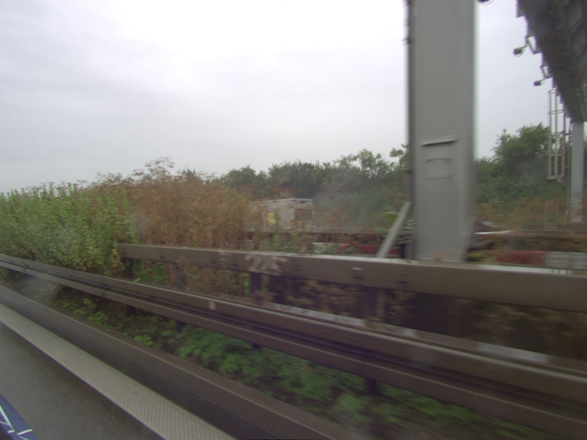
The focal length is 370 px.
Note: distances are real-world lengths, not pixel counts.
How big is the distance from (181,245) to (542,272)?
13.7ft

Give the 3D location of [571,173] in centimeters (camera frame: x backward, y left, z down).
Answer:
(-1947, -1450, -239)

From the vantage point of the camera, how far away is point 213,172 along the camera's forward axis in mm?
5183

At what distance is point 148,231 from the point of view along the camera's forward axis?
533 cm

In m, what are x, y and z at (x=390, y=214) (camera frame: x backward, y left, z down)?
(-4.97, -1.30, -0.07)

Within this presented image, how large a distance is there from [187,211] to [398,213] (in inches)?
126

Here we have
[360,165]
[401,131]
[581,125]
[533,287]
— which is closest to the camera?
[533,287]

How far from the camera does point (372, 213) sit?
212 inches

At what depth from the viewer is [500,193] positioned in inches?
980

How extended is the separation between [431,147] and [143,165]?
4.36m

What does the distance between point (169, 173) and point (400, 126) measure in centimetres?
372

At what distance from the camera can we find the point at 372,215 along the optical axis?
5.44 metres

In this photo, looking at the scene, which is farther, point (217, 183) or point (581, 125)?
point (581, 125)

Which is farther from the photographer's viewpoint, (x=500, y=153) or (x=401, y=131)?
(x=500, y=153)

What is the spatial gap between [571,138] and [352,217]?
19730 millimetres

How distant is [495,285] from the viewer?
204 centimetres

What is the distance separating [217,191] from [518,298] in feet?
15.1

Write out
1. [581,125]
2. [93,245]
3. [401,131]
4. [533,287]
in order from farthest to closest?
[581,125], [93,245], [401,131], [533,287]

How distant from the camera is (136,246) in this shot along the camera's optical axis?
5.09 meters

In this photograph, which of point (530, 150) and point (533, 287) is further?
point (530, 150)

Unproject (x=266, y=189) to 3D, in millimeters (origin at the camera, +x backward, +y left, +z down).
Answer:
(-6044, 450, -497)

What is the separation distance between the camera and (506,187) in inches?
981

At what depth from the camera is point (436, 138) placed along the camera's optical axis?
350 cm
